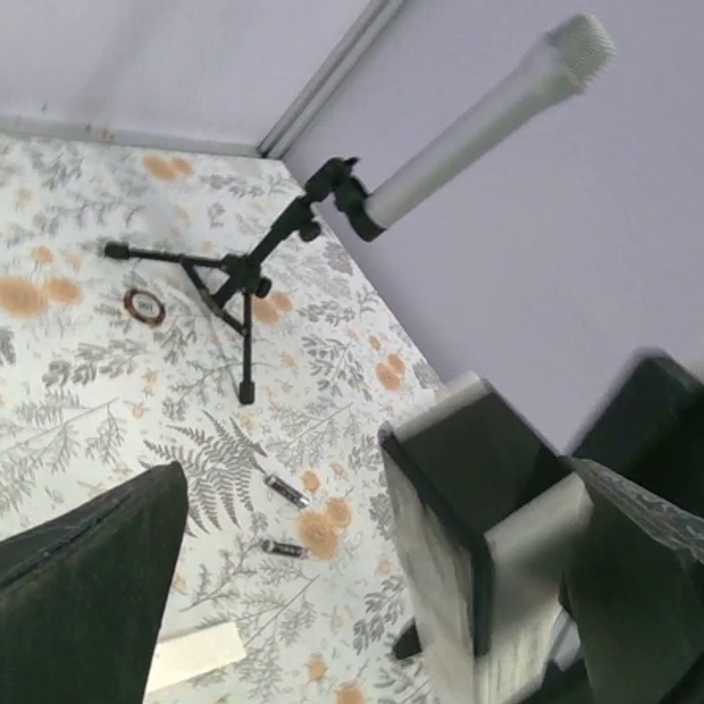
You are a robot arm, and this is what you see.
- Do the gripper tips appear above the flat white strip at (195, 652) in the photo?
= yes
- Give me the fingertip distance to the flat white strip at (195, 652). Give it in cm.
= 37.4
